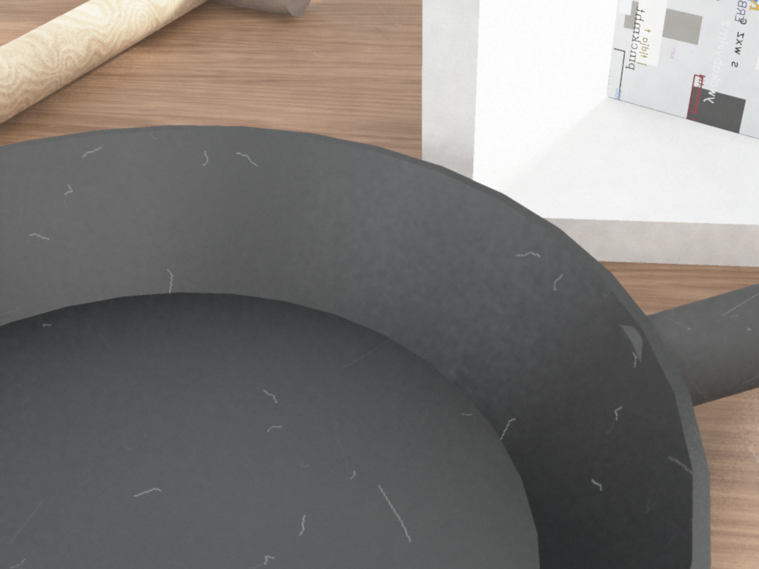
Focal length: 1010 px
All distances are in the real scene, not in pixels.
[request] The point at x=491, y=289 and the point at x=145, y=487: distance? Tell me briefly.
[reply] Somewhere around 9.8 cm.
[request] I'm wondering how far the point at x=701, y=314 is from the point at x=455, y=159. Tell me briefly.
[reply] Approximately 10.2 cm.
[request] Order the point at x=276, y=255 and the point at x=701, y=314 by distance to the camera: which is closest? Tell me briefly.
[reply] the point at x=701, y=314
[request] Checking: how far is the point at x=701, y=545 from my camera right now? Tell me briefly.
[reply] About 16.8 cm.
[request] How far off is the point at x=491, y=289 from whoever took this picture? Tell me briefly.
[reply] It's about 25.6 cm away.
[request] Is the point at x=145, y=487 more than 30 cm from where the picture was taken?
[reply] no
[request] Distance from camera: which is greater, the point at x=178, y=117 or the point at x=455, y=159? Tell me briefly.
[reply] The point at x=178, y=117 lies farther out.
[request] Between the point at x=276, y=255 and the point at x=178, y=117, what's the distance? Tell me briefly.
[reply] Around 13.0 cm.
